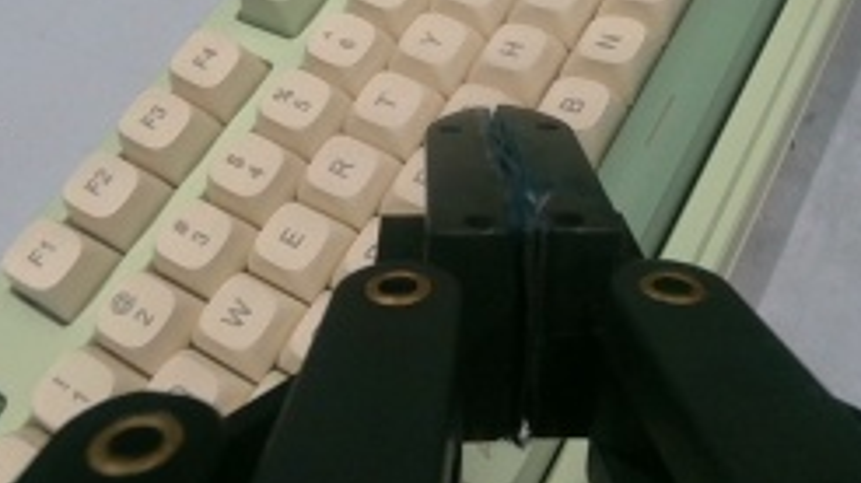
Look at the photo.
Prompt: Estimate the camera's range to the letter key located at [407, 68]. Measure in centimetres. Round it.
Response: It's roughly 17 centimetres from the lens.

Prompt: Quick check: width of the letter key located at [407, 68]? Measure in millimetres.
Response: Approximately 17 millimetres.

